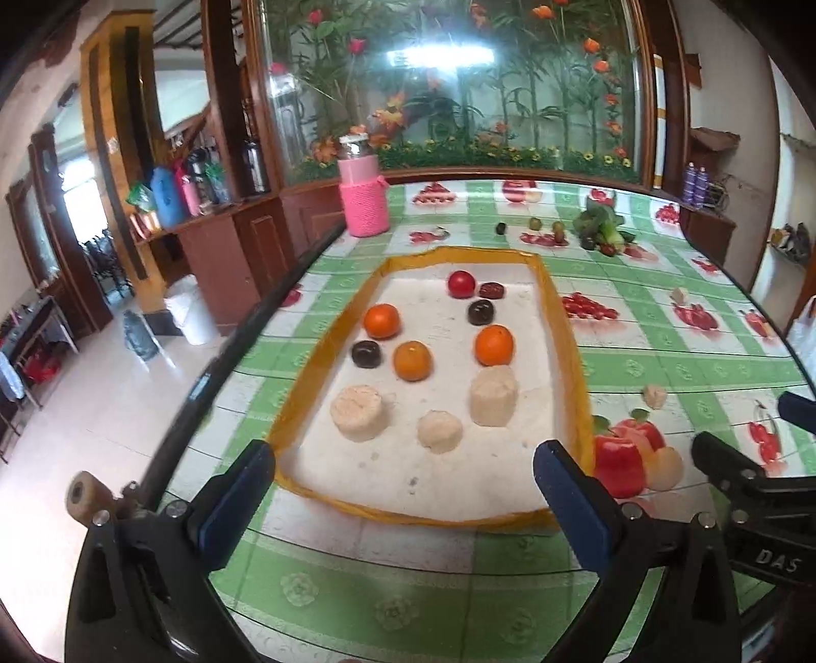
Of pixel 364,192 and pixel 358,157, pixel 358,157 is higher.
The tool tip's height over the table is 72 millimeters.
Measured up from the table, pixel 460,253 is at 37 millimeters.
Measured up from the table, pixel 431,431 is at 16 millimeters.
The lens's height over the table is 183 millimeters.
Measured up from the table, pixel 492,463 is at 0 millimeters.
